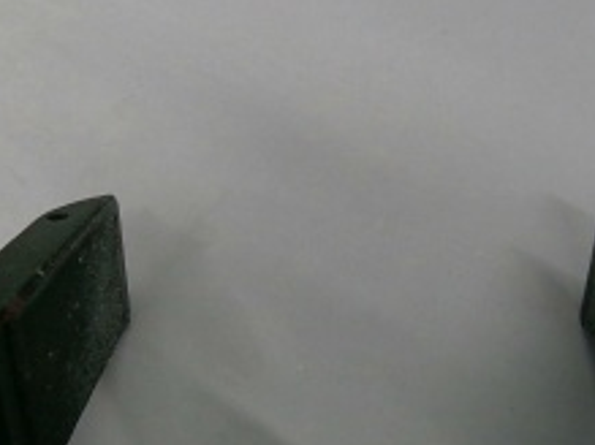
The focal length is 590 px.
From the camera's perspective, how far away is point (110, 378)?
0.10m

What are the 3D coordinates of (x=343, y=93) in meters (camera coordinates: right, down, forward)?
(0.009, -0.026, 0.120)

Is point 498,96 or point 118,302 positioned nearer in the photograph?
point 118,302

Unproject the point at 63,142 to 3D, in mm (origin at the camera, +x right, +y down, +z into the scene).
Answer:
(-46, -16, 116)

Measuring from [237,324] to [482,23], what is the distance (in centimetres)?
8.5

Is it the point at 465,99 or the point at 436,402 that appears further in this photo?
the point at 465,99

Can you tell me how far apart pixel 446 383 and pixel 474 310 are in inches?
0.53

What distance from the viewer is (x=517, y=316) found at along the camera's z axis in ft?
0.32

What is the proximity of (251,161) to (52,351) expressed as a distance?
58 millimetres

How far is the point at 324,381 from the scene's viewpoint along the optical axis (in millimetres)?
95

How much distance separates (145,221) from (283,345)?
0.03 m

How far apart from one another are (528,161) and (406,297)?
0.04 meters

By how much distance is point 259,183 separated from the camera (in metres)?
0.11

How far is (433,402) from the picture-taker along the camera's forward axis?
0.304ft

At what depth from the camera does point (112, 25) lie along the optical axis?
0.423ft

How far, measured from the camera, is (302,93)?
0.394 feet

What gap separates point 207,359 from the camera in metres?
0.10

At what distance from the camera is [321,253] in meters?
0.10

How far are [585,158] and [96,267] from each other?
0.09 meters

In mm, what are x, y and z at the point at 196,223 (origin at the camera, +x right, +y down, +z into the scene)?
(-18, 0, 107)

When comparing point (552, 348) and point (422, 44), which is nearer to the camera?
point (552, 348)
